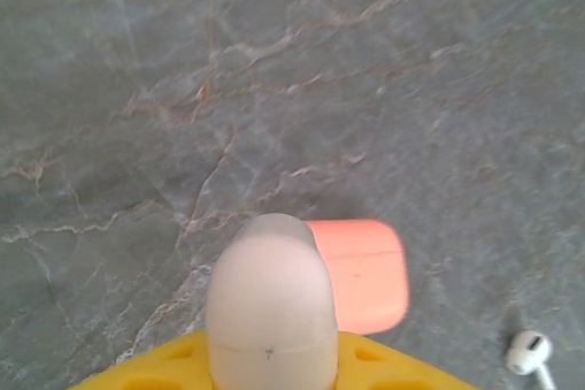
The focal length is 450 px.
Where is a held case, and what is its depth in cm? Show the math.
Location: (271, 339)
Edges: (208, 338), (338, 338)
Span in pixels = 338 − 208 = 130 px
Actual span ≈ 2.0 cm
Depth = focal length × actual span / span in pixels = 450 × 2.0 / 130 = 6.9 cm
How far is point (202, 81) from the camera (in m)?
0.181
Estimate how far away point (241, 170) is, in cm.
18.0
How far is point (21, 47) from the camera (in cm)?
15.2
